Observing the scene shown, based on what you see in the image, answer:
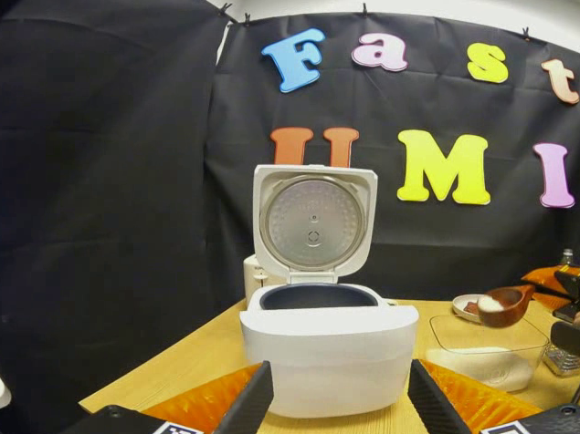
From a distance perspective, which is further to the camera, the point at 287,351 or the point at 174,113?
the point at 174,113

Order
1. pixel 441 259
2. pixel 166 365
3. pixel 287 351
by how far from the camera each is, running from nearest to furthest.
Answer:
pixel 287 351
pixel 166 365
pixel 441 259

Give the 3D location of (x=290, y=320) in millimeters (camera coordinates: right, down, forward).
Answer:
(-3, 125, 295)

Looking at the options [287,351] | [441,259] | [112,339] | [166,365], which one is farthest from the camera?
[441,259]

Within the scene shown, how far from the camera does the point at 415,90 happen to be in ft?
2.918

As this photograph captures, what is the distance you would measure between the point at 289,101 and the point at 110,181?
2.283ft

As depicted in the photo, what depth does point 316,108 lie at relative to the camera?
0.997m

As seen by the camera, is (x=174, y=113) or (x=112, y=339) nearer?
(x=112, y=339)

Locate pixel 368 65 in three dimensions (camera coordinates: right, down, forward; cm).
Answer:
(25.8, -66.1, 93.6)

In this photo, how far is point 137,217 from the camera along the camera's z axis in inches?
32.53

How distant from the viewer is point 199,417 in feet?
0.270

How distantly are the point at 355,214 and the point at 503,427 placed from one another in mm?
478

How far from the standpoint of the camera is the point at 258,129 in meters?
1.036

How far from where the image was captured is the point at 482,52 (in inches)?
31.11

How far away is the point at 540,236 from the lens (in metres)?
0.744

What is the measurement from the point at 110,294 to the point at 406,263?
0.961 m

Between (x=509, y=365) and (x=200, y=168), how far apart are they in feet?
3.525

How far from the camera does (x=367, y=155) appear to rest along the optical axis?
0.951 metres

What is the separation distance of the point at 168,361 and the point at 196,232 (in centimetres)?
62.6

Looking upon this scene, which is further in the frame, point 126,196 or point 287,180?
point 126,196

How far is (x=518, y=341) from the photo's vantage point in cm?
43.2

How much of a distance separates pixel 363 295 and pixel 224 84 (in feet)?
3.382

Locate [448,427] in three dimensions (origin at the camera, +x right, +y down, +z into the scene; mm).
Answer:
(52, 87, 67)
